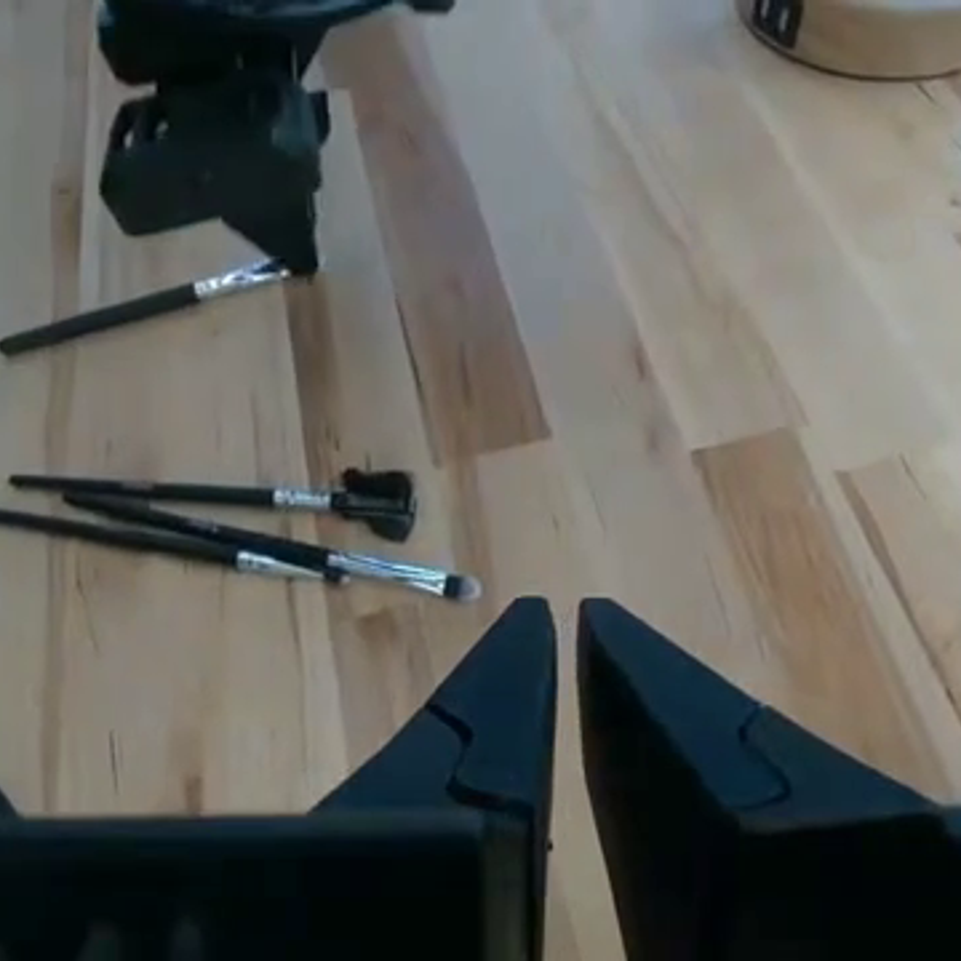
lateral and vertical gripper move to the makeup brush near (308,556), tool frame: left 73 mm / down 70 mm
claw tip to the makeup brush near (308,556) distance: 197 mm
